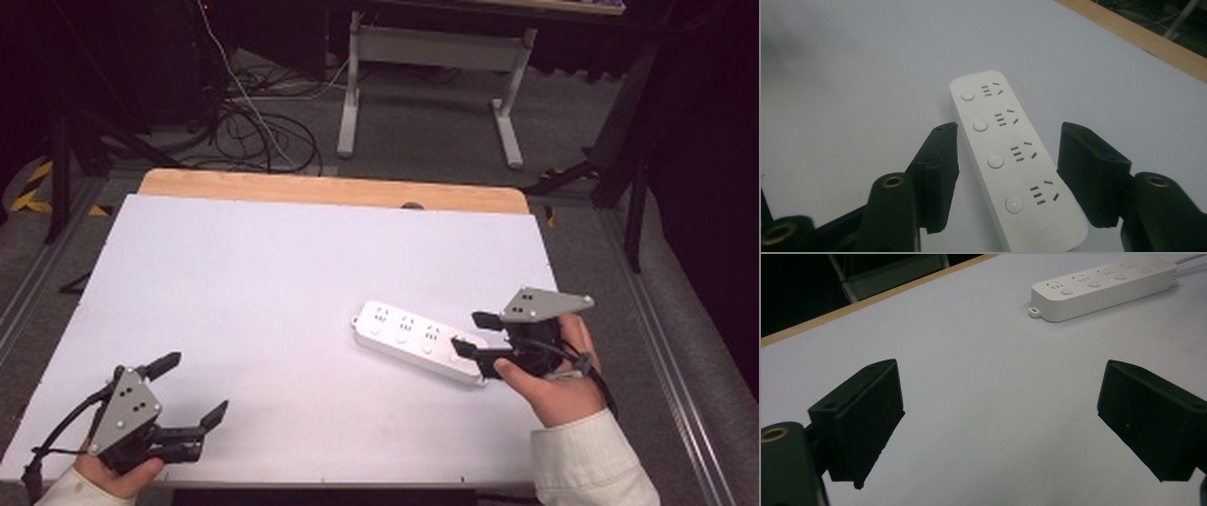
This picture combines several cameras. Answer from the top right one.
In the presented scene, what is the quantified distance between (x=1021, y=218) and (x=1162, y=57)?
355 millimetres

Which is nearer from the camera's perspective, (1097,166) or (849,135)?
(1097,166)

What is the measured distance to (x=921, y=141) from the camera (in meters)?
0.254

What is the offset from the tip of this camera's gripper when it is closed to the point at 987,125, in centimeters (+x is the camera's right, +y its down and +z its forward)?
(-0.5, -0.7, 11.7)

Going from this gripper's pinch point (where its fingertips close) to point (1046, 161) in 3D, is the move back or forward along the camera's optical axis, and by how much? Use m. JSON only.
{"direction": "forward", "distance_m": 0.099}

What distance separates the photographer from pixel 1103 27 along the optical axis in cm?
39.4

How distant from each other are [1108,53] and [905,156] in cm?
33.3

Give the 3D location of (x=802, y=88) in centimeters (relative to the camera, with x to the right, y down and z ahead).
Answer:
(-23.0, -4.7, 28.8)

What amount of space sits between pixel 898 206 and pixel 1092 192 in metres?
0.062

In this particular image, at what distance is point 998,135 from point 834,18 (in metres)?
0.356

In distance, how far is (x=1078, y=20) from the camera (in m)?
0.402

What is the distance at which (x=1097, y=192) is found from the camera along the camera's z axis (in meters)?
0.075

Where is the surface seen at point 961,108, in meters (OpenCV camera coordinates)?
(-0.024, -0.018, 0.243)

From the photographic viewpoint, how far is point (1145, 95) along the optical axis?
0.307 meters

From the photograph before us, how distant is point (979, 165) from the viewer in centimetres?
20.8

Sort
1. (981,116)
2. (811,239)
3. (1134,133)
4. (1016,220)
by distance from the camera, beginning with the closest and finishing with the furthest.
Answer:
(811,239) < (1016,220) < (981,116) < (1134,133)

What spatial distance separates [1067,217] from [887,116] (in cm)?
21.8

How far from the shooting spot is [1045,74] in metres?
0.322

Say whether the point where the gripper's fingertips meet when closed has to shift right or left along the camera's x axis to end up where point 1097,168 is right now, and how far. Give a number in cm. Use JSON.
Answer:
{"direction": "right", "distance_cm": 2.8}

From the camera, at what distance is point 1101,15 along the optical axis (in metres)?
0.420

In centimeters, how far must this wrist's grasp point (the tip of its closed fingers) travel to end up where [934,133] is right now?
3.6

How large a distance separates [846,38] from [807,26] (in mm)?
74

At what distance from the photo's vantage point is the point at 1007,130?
22.8 centimetres

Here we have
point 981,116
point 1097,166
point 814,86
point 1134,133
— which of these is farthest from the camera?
point 814,86

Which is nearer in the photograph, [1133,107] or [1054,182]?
[1054,182]

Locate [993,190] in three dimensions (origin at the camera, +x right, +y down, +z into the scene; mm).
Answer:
(9, 55, 195)

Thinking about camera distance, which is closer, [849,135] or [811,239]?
[811,239]
